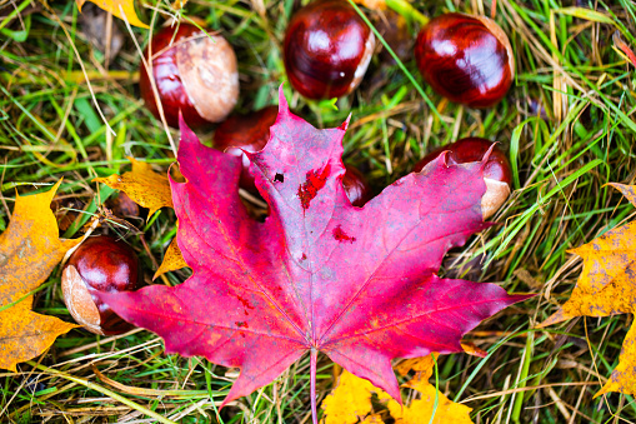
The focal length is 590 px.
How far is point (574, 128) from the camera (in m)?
0.209
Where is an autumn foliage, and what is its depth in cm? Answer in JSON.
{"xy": [316, 264], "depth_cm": 17.2}
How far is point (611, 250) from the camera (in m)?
0.177
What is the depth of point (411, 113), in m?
0.224
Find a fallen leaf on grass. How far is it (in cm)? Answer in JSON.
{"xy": [150, 199], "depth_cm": 18.5}
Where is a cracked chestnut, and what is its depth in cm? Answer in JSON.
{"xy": [190, 76], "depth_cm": 20.5}
